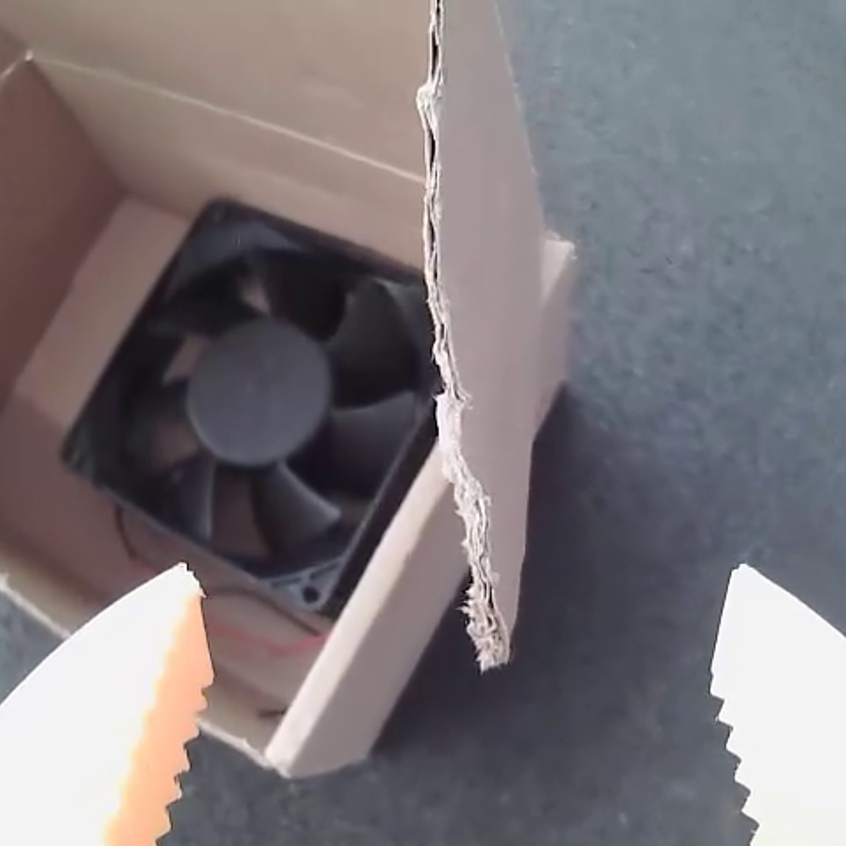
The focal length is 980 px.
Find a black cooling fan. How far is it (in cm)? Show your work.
Location: (258, 413)
Edge pixels: (192, 544), (356, 250)
Span in pixels = √((356 - 192)² + (544 - 250)²) = 337 px
Real span ≈ 9.3 cm
Depth = focal length · real span / span in pixels = 980 · 9.3 / 337 = 27.0 cm
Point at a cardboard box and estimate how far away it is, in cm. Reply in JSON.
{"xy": [74, 127], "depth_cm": 27.2}
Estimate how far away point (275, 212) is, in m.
0.273
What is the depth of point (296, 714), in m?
0.183
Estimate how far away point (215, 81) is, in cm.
20.7
